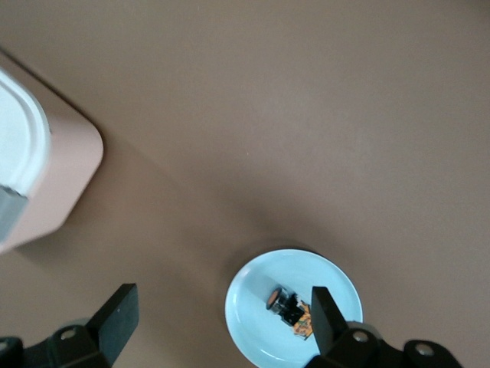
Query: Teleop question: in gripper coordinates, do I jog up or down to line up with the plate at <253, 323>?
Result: down
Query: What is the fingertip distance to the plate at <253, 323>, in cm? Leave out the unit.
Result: 29.7
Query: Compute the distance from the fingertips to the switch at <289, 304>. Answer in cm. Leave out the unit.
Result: 26.0
